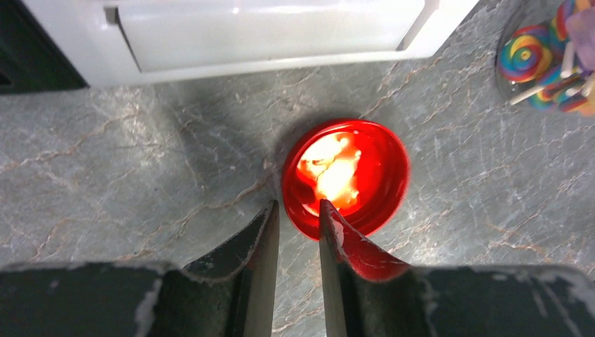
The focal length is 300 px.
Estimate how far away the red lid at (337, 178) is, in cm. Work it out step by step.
True size ≈ 6.6 cm
Edge pixels: (282, 185), (409, 170)
Size in pixels = sqrt((409 - 282)^2 + (185 - 170)^2) = 128 px
Distance = focal length * true size / size in pixels = 300 * 6.6 / 128 = 15.5 cm
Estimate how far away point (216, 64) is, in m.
0.095
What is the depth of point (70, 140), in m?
0.117
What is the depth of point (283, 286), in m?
0.171
